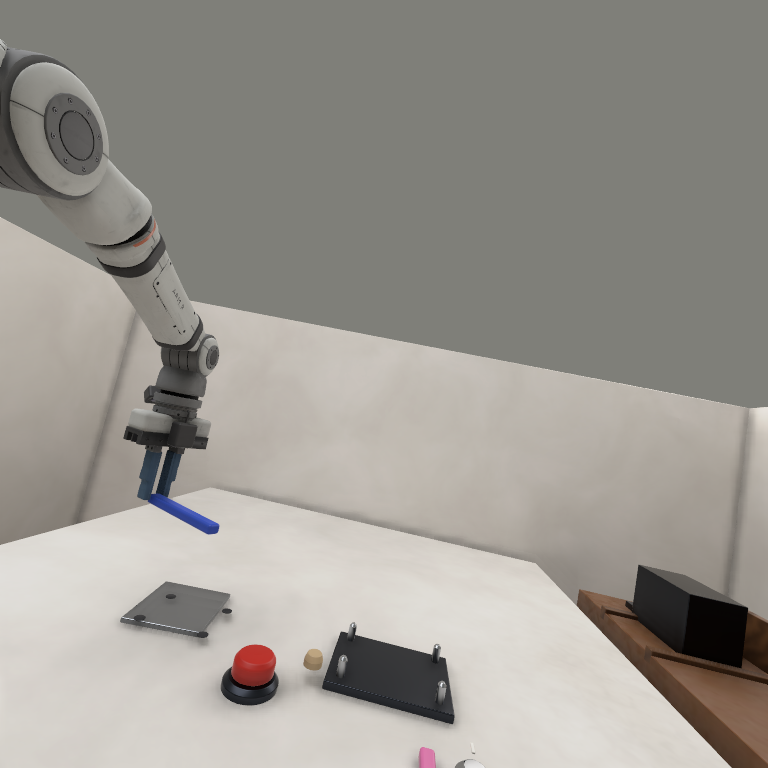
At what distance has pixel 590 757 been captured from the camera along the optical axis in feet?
1.742

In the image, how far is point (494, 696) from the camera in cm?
61.9

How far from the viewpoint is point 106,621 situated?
0.601m

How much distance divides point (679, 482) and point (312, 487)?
4.483 ft

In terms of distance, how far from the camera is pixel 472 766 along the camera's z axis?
0.414 m

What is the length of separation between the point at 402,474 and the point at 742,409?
1287mm

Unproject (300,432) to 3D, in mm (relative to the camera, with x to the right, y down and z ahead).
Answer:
(-330, 191, 1613)

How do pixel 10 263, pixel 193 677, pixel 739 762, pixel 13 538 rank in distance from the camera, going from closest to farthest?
pixel 193 677 < pixel 739 762 < pixel 10 263 < pixel 13 538

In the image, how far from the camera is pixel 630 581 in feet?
4.832

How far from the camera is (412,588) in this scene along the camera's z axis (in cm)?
97.9

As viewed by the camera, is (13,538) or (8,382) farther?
(13,538)

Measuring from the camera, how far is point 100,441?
166.1 cm

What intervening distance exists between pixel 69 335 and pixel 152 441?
1.147m

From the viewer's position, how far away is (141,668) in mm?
520

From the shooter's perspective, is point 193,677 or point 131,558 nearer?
point 193,677

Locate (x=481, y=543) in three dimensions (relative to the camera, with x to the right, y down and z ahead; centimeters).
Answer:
(36.3, 59.4, 152.1)

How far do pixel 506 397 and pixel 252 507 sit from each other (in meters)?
1.012

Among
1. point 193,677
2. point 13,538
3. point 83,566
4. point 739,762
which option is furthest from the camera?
point 13,538

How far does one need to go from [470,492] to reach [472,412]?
0.992 ft

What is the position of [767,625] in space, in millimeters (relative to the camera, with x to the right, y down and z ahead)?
(834, 525, 889)

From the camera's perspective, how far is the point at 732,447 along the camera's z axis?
4.935 ft

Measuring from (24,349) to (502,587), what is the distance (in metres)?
1.603

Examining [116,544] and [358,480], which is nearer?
[116,544]
